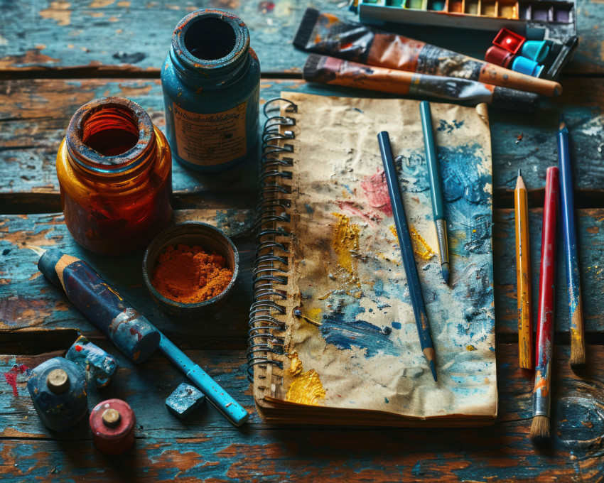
the spiral notebook breadth = 14 centimeters
spatial distance the spiral notebook at <362, 271> to the paintbrush at <546, 311> = 11 centimeters
the paintbrush at <546, 311> depth value = 56 centimeters
